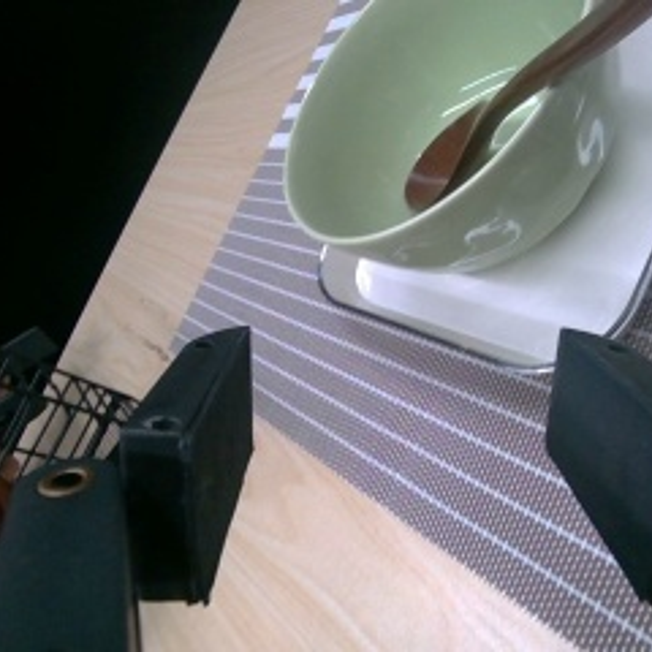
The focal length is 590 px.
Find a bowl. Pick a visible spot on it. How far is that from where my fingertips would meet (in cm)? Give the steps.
Where the fingertips would meet: at (391, 360), depth ≈ 11.2 cm
Bowl: at (427, 52), depth ≈ 23.8 cm
Ahead = object depth - fingertip depth = 23.8 - 11.2 = 12.6 cm
Right of the fingertips ≈ 2.5 cm
Down from the fingertips ≈ -11.7 cm
Straight-line distance = √(ahead² + right² + down²) = √(12.6² + 2.5² + (-11.7)²) = 17.4 cm
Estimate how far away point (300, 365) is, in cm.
29.0
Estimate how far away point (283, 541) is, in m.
0.254
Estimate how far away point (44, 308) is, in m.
1.076
